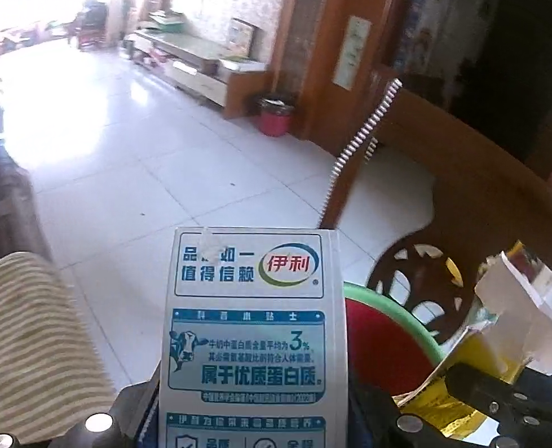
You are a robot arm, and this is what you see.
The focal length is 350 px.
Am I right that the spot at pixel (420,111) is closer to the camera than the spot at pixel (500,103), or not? yes
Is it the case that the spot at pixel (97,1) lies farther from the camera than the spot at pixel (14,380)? yes
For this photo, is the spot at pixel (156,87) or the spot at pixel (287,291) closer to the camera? The spot at pixel (287,291) is closest.
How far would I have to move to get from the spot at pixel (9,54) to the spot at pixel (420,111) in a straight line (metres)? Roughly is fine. It comes to 5.8 m.
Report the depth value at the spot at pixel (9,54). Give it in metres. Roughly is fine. Its depth is about 3.6 m.
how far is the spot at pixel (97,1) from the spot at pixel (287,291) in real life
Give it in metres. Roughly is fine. Best guess: 5.1 m.
